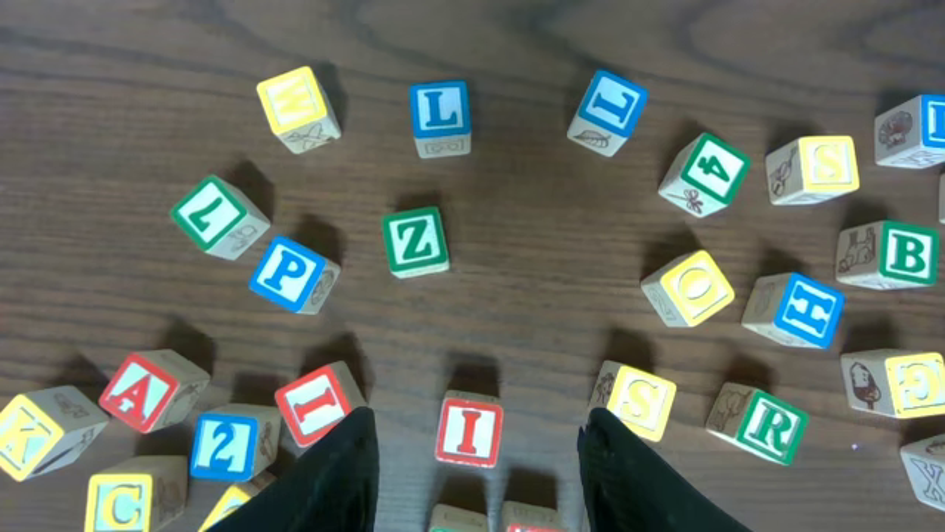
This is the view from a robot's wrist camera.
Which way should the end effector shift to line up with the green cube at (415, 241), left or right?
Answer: left
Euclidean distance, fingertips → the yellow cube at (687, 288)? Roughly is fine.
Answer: 0.18 m
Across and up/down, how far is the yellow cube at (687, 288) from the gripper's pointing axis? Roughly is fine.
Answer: right: 0.11 m; down: 0.04 m
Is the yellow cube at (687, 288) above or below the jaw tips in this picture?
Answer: above
